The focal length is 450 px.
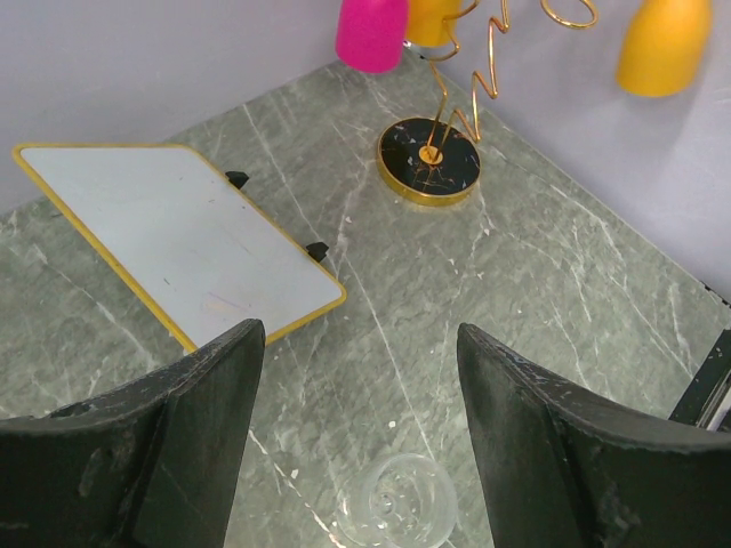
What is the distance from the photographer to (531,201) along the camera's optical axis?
0.666m

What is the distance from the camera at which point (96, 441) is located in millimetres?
62

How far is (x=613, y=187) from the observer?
0.704 meters

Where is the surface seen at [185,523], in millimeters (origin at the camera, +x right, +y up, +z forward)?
(-37, -52, 93)

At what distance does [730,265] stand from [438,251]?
434 millimetres

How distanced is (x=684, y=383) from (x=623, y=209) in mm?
286

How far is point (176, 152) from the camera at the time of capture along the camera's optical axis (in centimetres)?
55.3

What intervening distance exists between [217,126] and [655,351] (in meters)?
0.669

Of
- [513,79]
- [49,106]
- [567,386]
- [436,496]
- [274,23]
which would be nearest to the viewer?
[567,386]

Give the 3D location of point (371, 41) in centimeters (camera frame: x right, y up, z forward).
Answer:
(0.8, 26.2, 49.5)

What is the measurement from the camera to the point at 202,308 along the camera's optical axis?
1.245ft

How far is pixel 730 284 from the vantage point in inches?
25.71

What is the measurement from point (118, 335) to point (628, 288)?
2.134 feet

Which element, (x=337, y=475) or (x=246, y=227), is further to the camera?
(x=246, y=227)

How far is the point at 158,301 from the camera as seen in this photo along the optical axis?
361mm

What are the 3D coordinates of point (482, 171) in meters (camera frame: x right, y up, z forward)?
(0.180, 0.160, 0.679)

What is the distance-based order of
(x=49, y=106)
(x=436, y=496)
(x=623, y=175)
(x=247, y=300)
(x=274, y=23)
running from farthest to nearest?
(x=623, y=175)
(x=274, y=23)
(x=49, y=106)
(x=436, y=496)
(x=247, y=300)

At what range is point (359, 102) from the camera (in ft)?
2.323

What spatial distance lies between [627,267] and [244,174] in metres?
0.548

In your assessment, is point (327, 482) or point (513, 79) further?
point (513, 79)

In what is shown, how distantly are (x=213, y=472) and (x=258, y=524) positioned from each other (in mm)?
364

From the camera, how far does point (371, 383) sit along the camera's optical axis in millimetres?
496

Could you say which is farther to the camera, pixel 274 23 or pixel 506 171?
pixel 506 171
